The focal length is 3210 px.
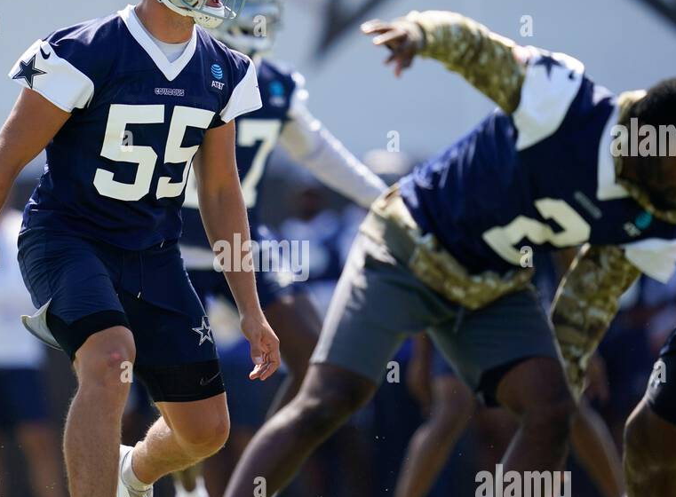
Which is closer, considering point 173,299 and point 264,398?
point 173,299

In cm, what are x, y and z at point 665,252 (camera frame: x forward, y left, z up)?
(984, -100, -1)

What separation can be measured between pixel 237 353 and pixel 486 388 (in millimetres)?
9686

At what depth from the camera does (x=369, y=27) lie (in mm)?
9618

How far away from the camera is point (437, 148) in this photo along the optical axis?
2157 cm

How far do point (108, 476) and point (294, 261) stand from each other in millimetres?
9213

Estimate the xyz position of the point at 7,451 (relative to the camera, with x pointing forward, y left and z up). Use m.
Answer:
(21.65, 2.23, -1.37)

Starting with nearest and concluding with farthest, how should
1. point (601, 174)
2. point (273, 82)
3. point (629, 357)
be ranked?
1. point (601, 174)
2. point (273, 82)
3. point (629, 357)

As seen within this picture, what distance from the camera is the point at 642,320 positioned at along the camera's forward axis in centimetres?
1908

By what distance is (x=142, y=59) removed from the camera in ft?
33.0

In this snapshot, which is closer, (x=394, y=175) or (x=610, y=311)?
(x=610, y=311)

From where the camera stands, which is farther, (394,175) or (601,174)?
(394,175)

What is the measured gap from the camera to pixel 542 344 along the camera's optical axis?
9.87m

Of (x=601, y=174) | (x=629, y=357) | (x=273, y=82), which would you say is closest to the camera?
(x=601, y=174)

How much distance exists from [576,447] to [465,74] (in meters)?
6.42

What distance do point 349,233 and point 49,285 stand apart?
1035cm

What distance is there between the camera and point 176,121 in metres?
10.2

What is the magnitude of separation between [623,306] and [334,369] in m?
9.11

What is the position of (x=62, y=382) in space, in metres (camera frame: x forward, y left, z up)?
(21.73, 1.87, -0.91)

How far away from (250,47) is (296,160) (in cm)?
65

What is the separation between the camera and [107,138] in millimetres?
10055

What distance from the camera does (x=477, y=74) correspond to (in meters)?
9.94

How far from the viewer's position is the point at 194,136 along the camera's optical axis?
10.4 metres
